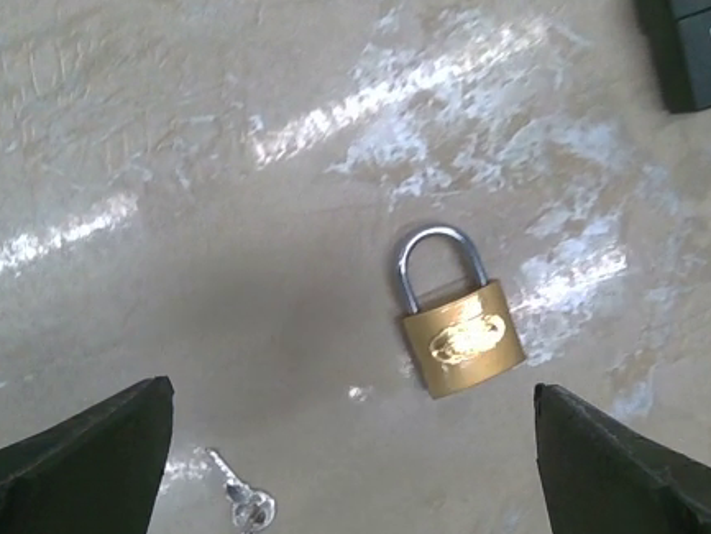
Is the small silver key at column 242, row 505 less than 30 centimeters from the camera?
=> yes
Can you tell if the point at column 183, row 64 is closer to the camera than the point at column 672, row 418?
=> yes
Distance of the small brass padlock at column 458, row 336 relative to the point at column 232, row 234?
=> 8.4 centimeters
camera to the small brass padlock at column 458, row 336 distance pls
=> 21.8 centimeters
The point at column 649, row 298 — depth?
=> 23.8 centimeters
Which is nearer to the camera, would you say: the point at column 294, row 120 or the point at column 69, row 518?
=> the point at column 69, row 518
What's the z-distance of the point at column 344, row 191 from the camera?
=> 22.0 centimeters
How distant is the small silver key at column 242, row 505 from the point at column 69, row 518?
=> 13.5 centimeters
